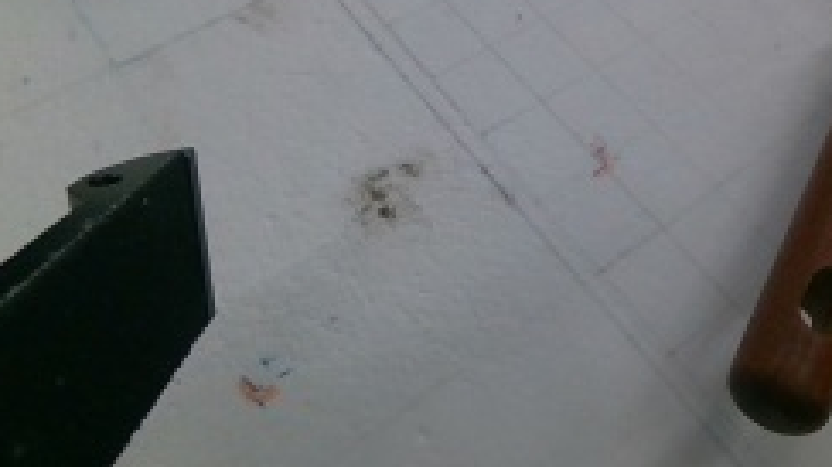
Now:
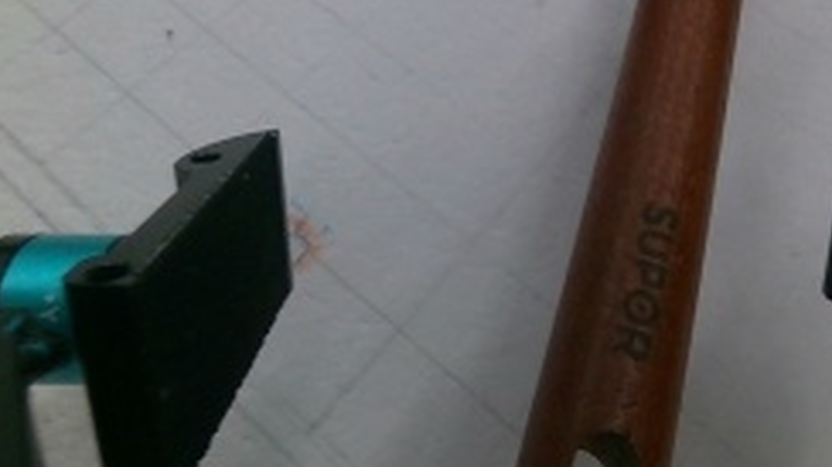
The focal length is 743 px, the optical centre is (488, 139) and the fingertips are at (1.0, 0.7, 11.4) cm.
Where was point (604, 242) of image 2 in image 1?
out of view
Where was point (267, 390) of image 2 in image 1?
[569, 242]
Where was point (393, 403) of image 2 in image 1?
[655, 271]
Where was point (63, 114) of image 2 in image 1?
[447, 51]
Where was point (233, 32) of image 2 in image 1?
[562, 24]
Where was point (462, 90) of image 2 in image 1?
[717, 91]
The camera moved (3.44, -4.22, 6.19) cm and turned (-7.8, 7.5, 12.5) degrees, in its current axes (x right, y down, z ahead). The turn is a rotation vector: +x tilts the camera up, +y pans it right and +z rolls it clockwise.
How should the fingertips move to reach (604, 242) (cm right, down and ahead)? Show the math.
Match in image 1: out of view, so can't triangulate
Depth ~ 10.1 cm
Right of the camera = (x - centre x) * depth / focal length = (604 - 488) * 10.1 / 743 = 1.6 cm
Down from the camera = (y - centre y) * depth / focal length = (242 - 139) * 10.1 / 743 = 1.4 cm
Offset = (right, down, depth) - fingertips = (1.6, 1.4, 10.1) - (1.0, 0.7, 11.4) = (0.6, 0.7, -1.3) cm
Between the fingers? yes
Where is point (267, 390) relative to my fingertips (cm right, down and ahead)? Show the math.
Match in image 1: (569, 242)
Lens distortion: small
With the camera's turn undone = (569, 242) rotated by (7.8, -7.5, -12.5) degrees = (481, 131)
Shift in y = 131 - 390 = -259 px
Pixels from centre = 131 - 139 = -8 px
Depth = (focal length * move down - pixels from centre * move ahead) / shift = (743 * (-4.22) - (-8) * 6.19) / (-259) = (-3135.46 - (-49.52)) / (-259) = -3085.94 / (-259) = 11.9 cm
Right of the camera = (x - centre x) * depth / focal length = (267 - 488) * 11.9 / 743 = -3.5 cm
Down from the camera = (y - centre y) * depth / focal length = (390 - 139) * 11.9 / 743 = 4.0 cm
Offset = (right, down, depth) - fingertips = (-3.5, 4.0, 11.9) - (1.0, 0.7, 11.4) = (-4.5, 3.3, 0.5) cm
Between the fingers? no
